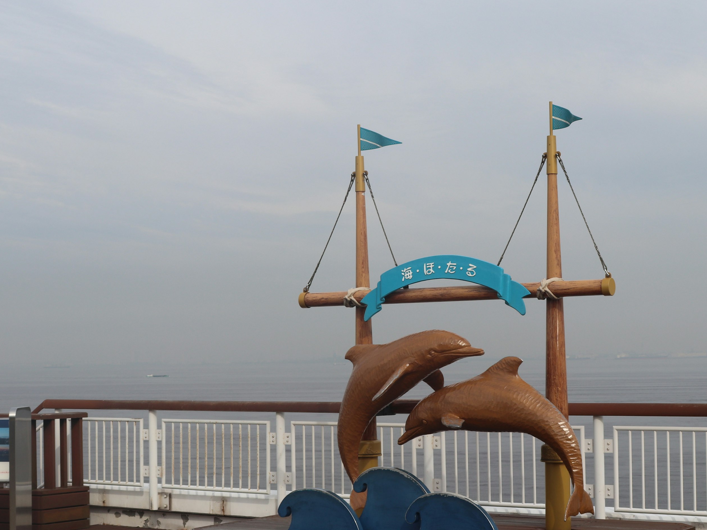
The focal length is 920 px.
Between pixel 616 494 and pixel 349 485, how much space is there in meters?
8.08

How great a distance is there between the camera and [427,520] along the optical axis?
509 centimetres

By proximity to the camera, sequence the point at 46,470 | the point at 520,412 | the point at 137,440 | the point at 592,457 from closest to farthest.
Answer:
the point at 520,412
the point at 592,457
the point at 46,470
the point at 137,440

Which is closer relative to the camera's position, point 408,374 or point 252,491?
point 408,374

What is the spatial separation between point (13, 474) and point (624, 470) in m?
19.4

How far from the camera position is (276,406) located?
7736 millimetres

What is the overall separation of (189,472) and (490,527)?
4.49 meters

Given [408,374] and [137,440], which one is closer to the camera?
[408,374]

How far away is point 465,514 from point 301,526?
43.6 inches

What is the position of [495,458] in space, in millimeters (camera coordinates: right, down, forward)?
(3991, 5435, 25405)

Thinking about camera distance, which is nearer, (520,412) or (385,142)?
(520,412)

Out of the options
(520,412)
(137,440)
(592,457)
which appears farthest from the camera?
(137,440)

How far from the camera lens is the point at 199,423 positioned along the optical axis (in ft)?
27.0

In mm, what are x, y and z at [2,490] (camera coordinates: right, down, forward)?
(-3162, 2041, 8348)

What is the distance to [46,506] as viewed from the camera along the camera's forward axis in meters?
8.20

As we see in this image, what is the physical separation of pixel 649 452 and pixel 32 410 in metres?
25.2

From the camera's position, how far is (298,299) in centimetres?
725

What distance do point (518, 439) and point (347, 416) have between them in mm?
29943

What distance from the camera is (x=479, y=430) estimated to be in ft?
18.3

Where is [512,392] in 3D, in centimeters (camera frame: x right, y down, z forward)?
(95, 76, 542)

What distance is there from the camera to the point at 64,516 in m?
8.32

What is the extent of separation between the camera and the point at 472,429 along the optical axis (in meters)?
5.68

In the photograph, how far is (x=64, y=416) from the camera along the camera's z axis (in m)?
8.32
